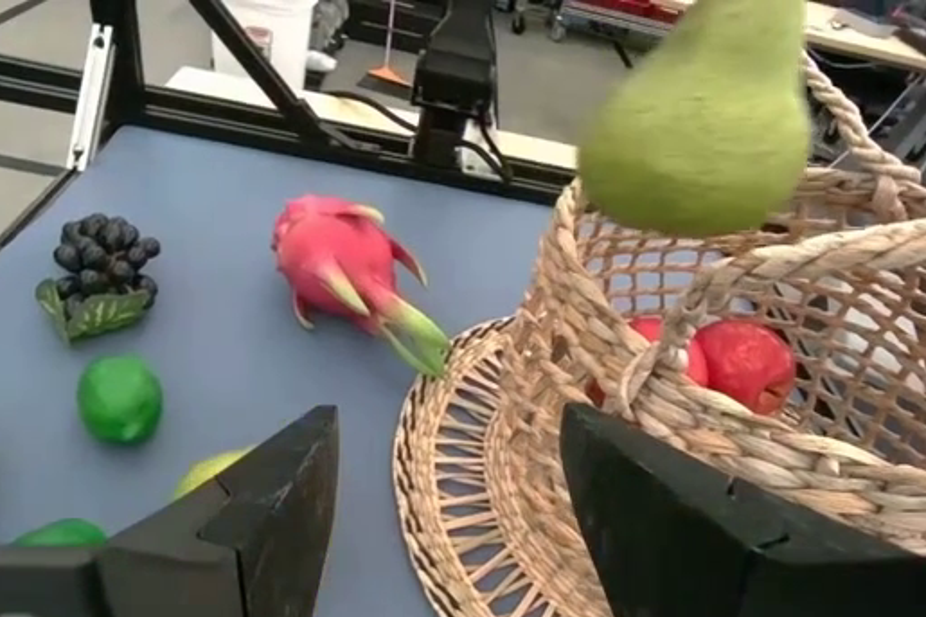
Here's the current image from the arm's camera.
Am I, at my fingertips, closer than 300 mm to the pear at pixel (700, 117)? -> Yes.
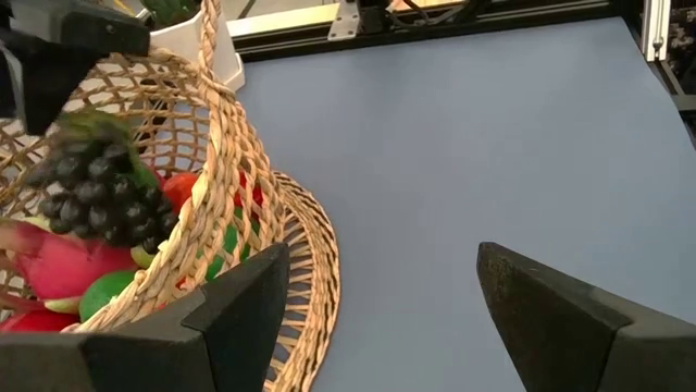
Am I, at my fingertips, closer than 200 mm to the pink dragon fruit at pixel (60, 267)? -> No.
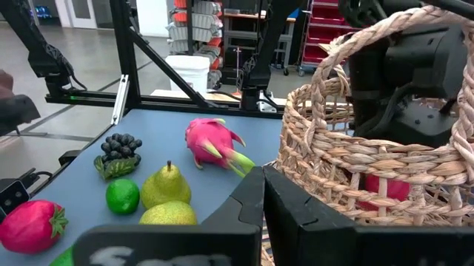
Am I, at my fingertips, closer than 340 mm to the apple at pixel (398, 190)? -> Yes.
